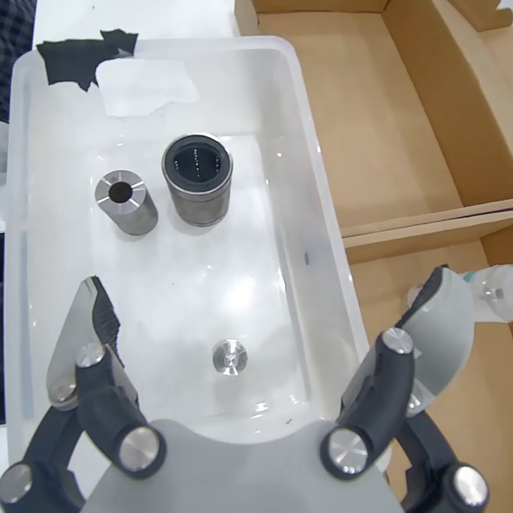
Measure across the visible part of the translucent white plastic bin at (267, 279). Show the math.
True size: about 19.3 cm
Edges: (5, 256), (338, 231)
Size in pixels = sqrt((338 - 5)^2 + (256 - 231)^2) = 334 px
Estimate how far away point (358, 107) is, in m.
0.32
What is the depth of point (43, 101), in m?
0.20
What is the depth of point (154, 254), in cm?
25.6
